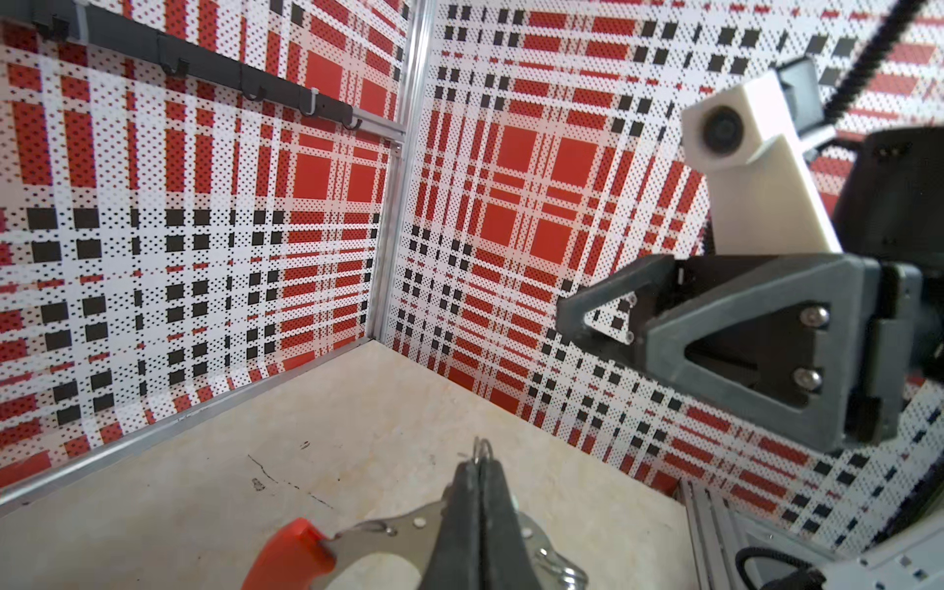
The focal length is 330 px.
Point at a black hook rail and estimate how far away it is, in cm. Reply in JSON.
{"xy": [198, 66], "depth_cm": 36.0}
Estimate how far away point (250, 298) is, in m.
0.568
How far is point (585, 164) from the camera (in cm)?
60.0
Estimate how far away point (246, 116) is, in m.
0.458
